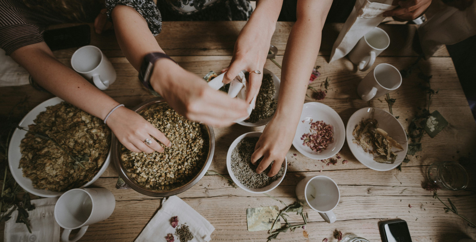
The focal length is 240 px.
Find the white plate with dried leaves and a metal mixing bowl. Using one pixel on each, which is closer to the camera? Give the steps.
White plate with dried leaves: at (383, 125), depth ≈ 66.7 cm
Metal mixing bowl: at (159, 192), depth ≈ 54.4 cm
Compare the depths: 54.4 < 66.7
Closer to the camera: metal mixing bowl
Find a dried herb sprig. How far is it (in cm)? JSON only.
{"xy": [74, 158], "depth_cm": 56.5}
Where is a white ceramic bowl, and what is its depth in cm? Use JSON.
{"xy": [17, 153], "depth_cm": 56.5}
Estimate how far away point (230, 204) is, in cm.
61.2
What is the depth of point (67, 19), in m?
0.73
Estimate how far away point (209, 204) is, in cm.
61.1
